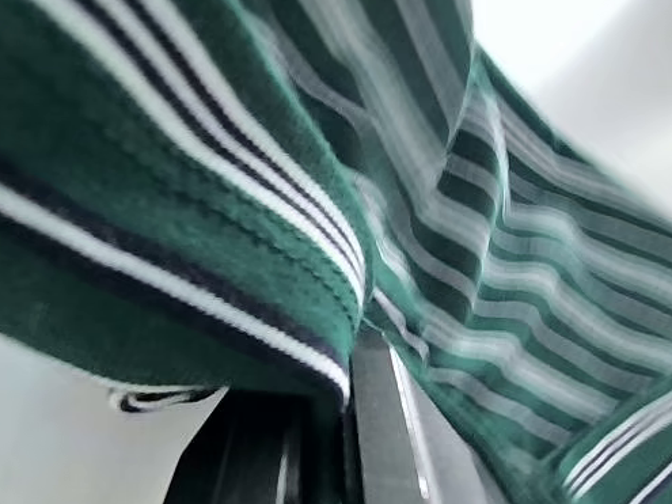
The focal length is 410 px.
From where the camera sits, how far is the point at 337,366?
0.198 ft

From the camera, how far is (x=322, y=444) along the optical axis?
5.9cm

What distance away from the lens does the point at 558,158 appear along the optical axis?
0.690 ft

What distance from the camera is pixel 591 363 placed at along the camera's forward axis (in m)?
0.174

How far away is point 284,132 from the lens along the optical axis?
6.9cm

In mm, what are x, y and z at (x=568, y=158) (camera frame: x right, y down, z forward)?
(113, -45, 211)

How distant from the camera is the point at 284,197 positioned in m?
0.065

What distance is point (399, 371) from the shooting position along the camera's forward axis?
63 millimetres

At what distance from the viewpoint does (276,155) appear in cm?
6.7

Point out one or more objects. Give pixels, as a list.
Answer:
- striped hem (143, 213)

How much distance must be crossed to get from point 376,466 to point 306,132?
5.3 cm

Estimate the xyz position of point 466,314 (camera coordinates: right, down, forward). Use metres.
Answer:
(0.045, 0.022, 0.142)

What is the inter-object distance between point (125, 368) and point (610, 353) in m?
0.198

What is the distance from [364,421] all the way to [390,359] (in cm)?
1.2
